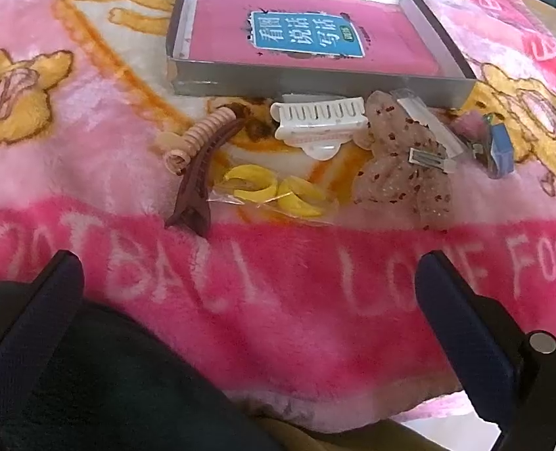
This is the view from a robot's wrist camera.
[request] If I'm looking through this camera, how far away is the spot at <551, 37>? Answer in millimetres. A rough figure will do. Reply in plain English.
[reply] Somewhere near 528 mm.
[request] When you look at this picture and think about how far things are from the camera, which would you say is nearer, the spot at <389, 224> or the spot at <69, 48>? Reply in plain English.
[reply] The spot at <389, 224> is closer.
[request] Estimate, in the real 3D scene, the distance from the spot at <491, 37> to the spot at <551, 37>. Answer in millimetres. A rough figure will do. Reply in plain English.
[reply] 185 mm
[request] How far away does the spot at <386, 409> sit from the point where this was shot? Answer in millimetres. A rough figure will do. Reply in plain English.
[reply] About 271 mm.
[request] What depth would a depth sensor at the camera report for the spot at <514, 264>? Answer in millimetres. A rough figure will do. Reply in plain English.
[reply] 287 mm, roughly.
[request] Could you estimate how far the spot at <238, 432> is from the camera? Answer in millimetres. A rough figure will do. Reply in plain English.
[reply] Roughly 181 mm.
